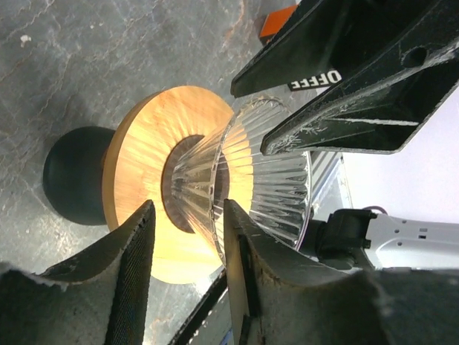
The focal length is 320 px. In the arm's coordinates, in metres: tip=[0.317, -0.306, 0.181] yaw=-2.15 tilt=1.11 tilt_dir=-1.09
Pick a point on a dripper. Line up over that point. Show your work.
Dripper: pixel (145, 137)
Going straight down, the gripper lands at: (49, 192)
Offset right in the picture ≈ -0.004 m
Offset up in the picture ≈ 0.035 m
Picture right, in the arm's axes = (cos(yaw), sin(yaw)) = (cos(-2.15), sin(-2.15)) = (-0.547, -0.837)
Picture up, in the arm's axes = (-sin(yaw), cos(yaw)) = (0.837, -0.547)
Move = offset right · picture right + offset up · picture up = -0.004 · (-0.547, -0.837) + 0.035 · (0.837, -0.547) = (0.031, -0.016) m
Target = tip + move = (0.317, -0.306) + (0.031, -0.016) = (0.348, -0.322) m
Distance to move = √(0.031² + (-0.016)²) = 0.035 m
Lined up to begin with (within 0.02 m)? 0.035 ≥ 0.02, so no
